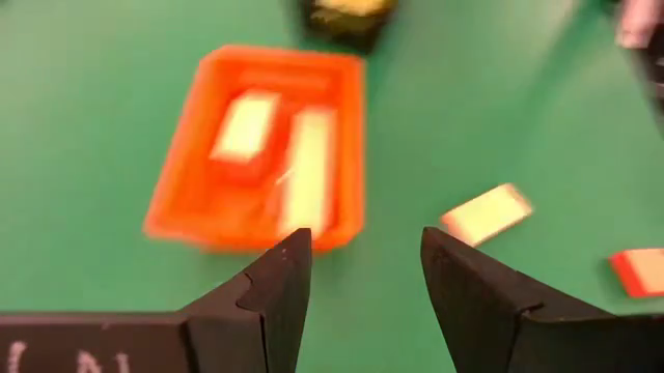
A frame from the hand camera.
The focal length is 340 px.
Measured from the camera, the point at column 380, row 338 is 21.4 centimetres away.
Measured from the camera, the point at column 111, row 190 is 25.1 centimetres away.
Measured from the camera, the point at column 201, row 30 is 35.1 centimetres away.
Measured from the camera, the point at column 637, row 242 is 26.5 centimetres away.
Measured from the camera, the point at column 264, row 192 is 25.8 centimetres away.
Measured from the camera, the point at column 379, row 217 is 25.9 centimetres away.
